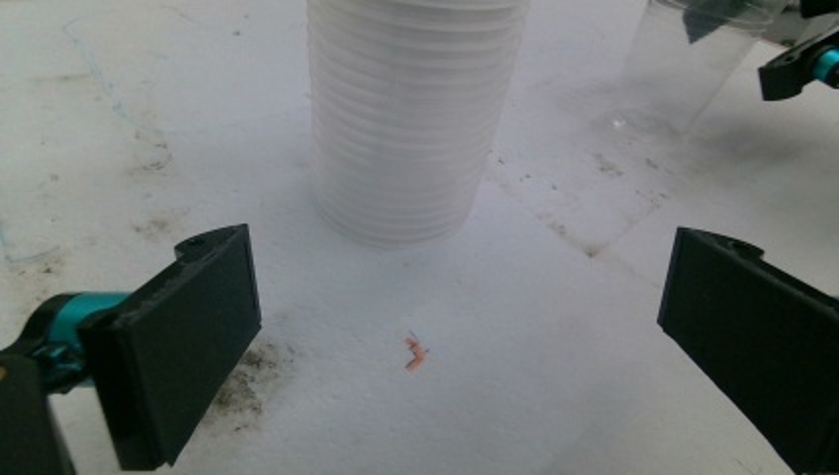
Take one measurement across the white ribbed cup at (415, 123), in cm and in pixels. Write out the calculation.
True span ≈ 6.5 cm
Endpoints: (313, 123), (495, 123)
Span in the image = 495 − 313 = 182 px
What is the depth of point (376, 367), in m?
0.131
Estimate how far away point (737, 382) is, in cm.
7.8
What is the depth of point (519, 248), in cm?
17.8
